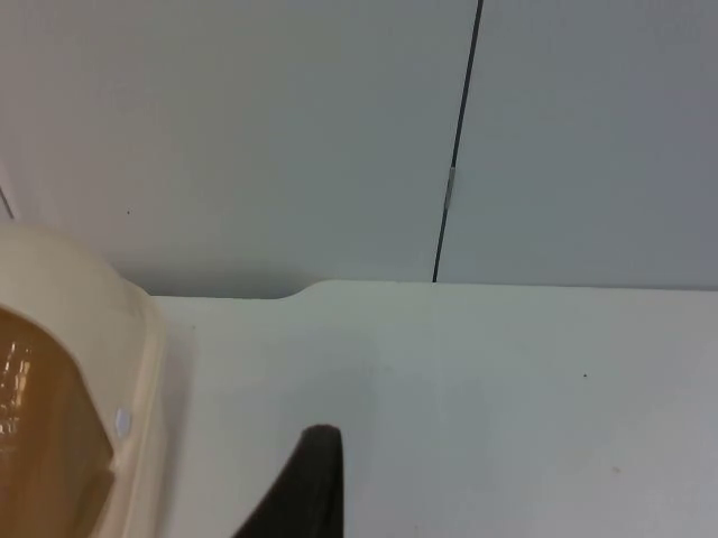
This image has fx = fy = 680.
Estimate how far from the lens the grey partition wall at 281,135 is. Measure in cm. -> 56.7cm
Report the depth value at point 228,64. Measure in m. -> 0.518m
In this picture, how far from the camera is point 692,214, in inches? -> 24.8in
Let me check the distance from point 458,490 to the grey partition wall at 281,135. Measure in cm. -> 32.1cm
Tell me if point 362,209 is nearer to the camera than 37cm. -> No
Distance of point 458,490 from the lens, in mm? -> 539mm
